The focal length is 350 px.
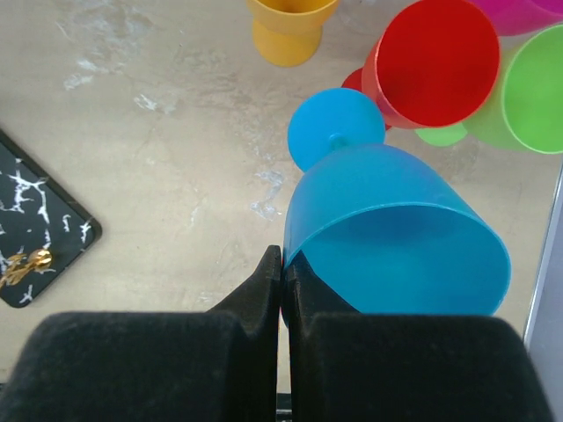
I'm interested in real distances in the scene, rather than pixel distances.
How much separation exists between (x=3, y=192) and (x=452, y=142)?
0.503 meters

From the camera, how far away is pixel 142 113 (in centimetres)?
37.8

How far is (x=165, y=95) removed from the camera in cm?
37.5

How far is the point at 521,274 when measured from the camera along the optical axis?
0.439m

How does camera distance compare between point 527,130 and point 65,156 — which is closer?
point 527,130

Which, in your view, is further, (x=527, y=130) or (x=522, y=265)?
(x=522, y=265)

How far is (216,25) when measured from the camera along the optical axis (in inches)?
14.35

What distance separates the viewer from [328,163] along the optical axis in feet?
0.491

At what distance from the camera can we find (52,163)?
38.3 centimetres

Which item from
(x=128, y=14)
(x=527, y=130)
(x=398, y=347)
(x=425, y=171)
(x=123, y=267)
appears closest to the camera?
(x=398, y=347)

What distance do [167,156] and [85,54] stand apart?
13.4cm

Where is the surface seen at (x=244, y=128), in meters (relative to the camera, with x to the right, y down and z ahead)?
(-0.047, -0.097, 0.386)

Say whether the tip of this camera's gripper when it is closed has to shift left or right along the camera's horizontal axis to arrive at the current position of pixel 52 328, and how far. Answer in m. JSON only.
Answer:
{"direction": "left", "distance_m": 0.022}

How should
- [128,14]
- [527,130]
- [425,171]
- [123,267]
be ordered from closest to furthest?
[425,171], [527,130], [128,14], [123,267]

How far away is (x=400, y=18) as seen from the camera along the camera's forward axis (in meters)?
0.225

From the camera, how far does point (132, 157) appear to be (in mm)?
386

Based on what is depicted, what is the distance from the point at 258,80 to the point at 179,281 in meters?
0.252

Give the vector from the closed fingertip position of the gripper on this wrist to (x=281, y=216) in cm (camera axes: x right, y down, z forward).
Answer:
(-0.6, -1.5, 25.8)

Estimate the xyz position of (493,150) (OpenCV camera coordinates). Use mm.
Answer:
(245, -77, 406)

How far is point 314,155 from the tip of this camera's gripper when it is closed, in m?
0.132

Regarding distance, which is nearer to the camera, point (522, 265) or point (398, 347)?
point (398, 347)

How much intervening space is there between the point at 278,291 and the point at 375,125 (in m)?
0.194

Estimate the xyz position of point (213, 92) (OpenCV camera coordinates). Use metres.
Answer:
(-0.081, -0.135, 0.377)

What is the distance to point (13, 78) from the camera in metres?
0.364

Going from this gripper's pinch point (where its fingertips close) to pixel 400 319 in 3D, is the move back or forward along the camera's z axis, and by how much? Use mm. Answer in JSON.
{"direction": "back", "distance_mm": 115}

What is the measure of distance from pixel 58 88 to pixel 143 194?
143 millimetres

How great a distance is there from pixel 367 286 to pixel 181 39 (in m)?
0.333
